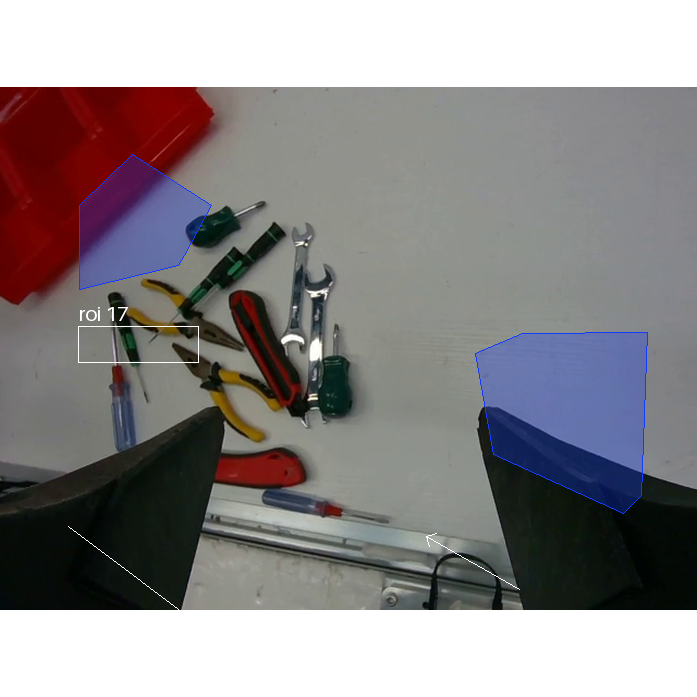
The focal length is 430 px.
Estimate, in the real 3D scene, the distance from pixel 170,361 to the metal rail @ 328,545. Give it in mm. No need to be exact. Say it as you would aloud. two hundred seventy-three millimetres
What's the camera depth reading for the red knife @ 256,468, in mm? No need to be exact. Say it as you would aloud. four hundred twenty-seven millimetres
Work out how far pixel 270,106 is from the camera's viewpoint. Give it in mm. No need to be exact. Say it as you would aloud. five hundred twenty-three millimetres
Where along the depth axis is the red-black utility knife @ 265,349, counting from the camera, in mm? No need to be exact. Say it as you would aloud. four hundred forty-six millimetres
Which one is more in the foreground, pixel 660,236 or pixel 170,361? pixel 660,236
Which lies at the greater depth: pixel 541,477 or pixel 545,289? pixel 545,289
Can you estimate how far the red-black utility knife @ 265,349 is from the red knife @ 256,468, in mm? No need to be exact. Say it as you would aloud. one hundred twenty-one millimetres
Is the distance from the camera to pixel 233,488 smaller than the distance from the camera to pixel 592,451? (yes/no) no
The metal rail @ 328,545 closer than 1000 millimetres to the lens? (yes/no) yes
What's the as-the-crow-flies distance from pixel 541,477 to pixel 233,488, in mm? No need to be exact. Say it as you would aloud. four hundred eight millimetres
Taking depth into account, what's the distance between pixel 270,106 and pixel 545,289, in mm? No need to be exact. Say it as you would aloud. three hundred ninety-two millimetres
